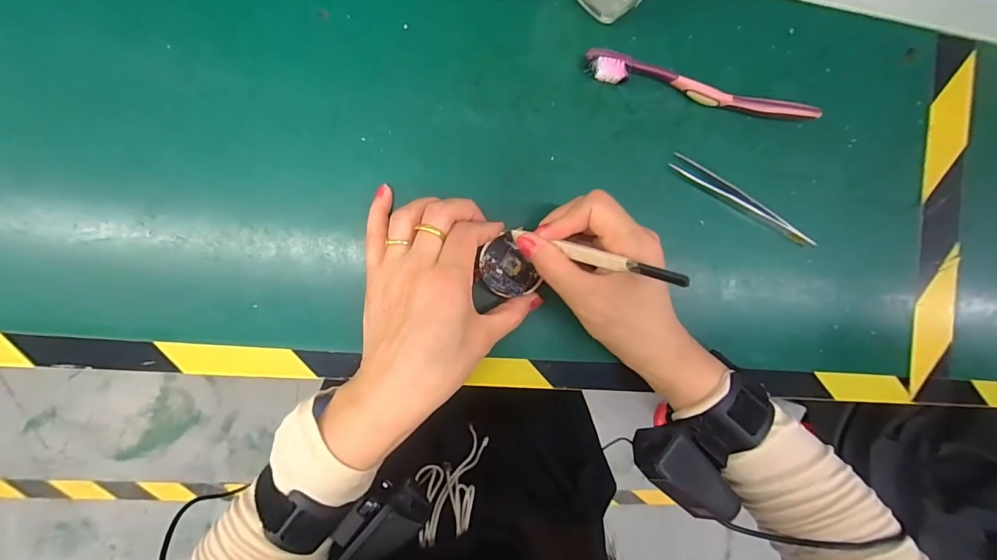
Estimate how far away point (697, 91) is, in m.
0.29
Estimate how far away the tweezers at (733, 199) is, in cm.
30.9
